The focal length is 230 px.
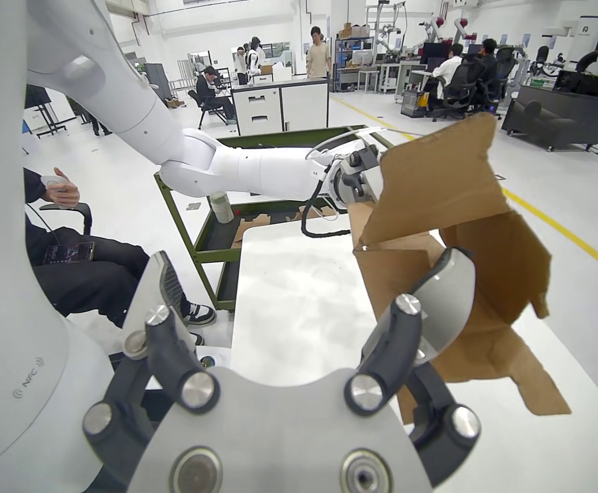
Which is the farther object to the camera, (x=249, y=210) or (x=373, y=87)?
(x=373, y=87)

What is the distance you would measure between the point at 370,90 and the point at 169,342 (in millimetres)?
6651

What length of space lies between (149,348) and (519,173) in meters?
3.279

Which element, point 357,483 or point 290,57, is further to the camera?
point 290,57

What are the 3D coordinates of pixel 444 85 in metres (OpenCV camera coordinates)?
(2.439, -2.409, 3.215)

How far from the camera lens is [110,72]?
0.262 m

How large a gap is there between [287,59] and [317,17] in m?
1.175

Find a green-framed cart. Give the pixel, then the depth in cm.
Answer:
(206, 243), 90.6 cm

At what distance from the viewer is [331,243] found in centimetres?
61.8

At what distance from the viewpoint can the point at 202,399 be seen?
55 millimetres

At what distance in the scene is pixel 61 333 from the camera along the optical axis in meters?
0.247

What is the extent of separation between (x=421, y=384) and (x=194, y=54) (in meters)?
6.781

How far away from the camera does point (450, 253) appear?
3.62 inches

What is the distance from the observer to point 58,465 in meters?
0.207

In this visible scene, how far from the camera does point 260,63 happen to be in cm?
328.6

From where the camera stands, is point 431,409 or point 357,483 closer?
point 357,483

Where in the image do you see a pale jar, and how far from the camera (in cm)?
[221,208], 97.6 cm

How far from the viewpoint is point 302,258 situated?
0.587 metres

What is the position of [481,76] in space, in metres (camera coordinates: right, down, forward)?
(2.957, -2.493, 3.044)
